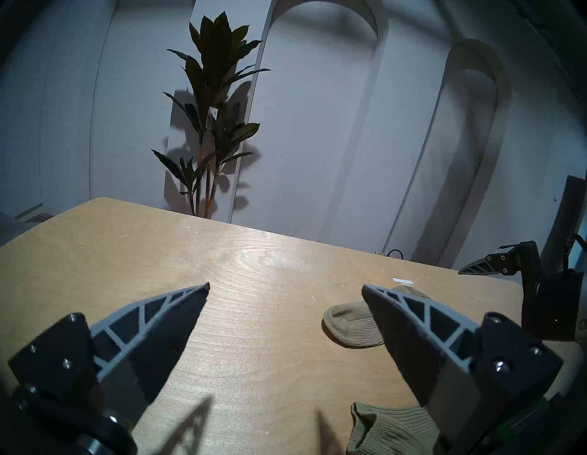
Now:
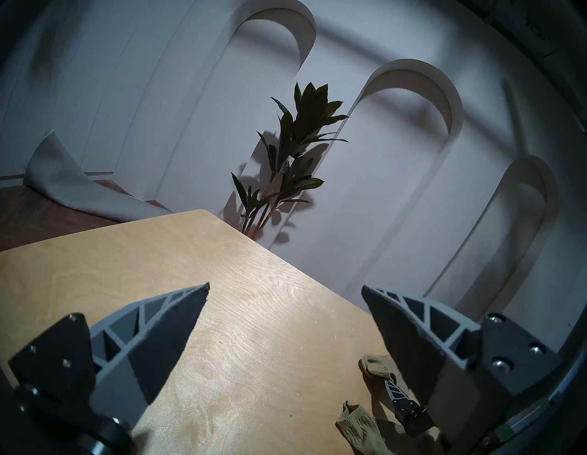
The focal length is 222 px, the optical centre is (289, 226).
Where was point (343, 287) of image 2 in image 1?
[317, 231]
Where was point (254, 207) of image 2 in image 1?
[194, 179]
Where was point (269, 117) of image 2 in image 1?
[174, 74]
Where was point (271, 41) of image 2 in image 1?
out of view
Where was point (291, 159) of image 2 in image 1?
[214, 110]
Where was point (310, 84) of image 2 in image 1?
[205, 18]
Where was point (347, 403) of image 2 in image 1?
[356, 408]
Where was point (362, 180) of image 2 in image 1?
[301, 111]
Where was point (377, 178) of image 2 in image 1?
[316, 104]
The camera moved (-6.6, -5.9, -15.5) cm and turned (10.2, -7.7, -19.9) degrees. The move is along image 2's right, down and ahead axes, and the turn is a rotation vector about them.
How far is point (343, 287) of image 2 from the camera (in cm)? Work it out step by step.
Same point in image 1: (317, 231)
Lens distortion: small
Without the rotation = (317, 231) rotated by (-10.2, 7.7, 19.9) degrees = (338, 286)
Parallax in x = 338 - 343 = -5 px, too small to triangulate
Estimated depth ≈ 201.3 cm
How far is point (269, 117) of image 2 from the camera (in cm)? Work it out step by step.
Same point in image 1: (174, 74)
Lens distortion: too large to triangulate
Estimated depth ≈ 184.4 cm
